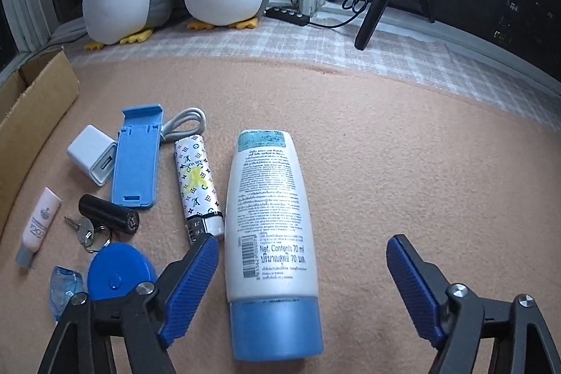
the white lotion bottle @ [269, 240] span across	44 mm.
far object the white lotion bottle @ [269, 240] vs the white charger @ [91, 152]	The white charger.
